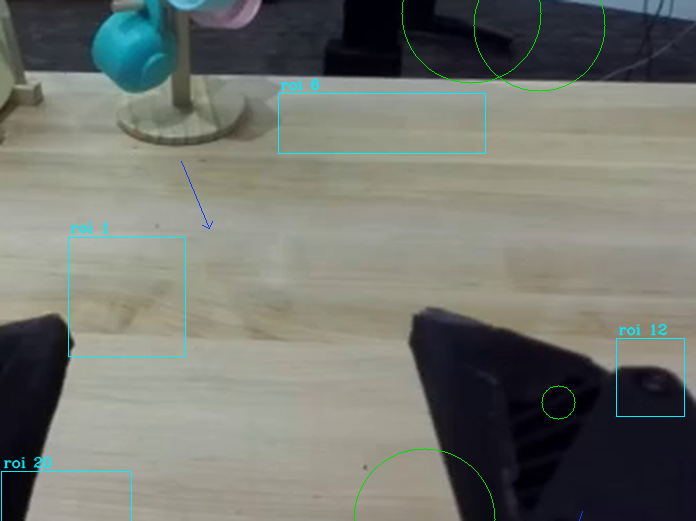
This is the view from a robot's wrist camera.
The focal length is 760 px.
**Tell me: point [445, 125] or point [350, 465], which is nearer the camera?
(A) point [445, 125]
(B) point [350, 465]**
B

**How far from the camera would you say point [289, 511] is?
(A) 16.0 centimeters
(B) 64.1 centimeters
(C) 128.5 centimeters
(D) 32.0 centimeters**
D

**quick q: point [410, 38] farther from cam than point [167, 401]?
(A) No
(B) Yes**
B

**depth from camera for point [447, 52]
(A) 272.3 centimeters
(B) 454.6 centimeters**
A

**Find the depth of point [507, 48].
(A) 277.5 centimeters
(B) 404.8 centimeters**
A

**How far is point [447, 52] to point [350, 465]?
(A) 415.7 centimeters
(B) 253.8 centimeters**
B

